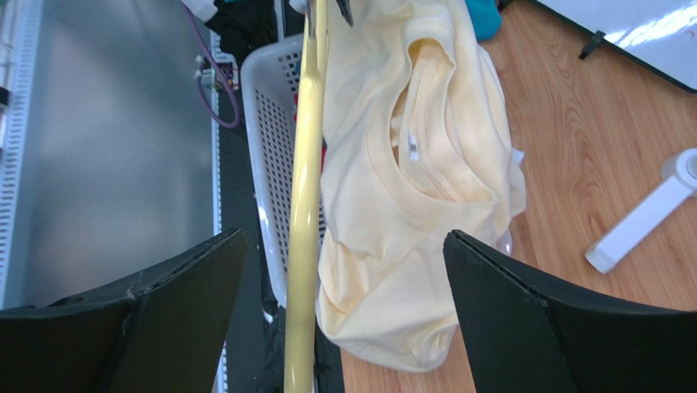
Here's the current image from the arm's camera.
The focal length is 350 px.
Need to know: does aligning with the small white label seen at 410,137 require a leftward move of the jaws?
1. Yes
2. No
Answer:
2
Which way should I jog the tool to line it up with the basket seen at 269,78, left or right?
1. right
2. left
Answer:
2
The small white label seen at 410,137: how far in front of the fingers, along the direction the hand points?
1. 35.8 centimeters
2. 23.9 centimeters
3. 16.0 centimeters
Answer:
3
